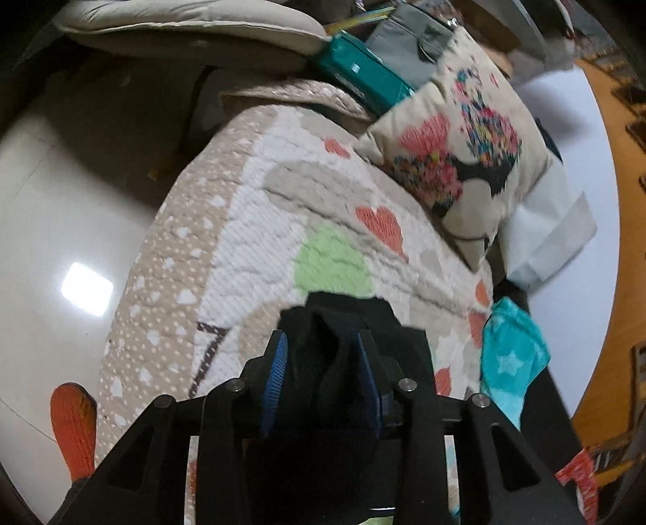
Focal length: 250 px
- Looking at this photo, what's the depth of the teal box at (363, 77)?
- 30.9 centimeters.
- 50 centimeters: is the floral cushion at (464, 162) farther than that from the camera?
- Nope.
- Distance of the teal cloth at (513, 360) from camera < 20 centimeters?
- Nope.
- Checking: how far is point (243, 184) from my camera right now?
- 21.8 centimeters.
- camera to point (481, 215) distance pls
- 37.4 centimeters.
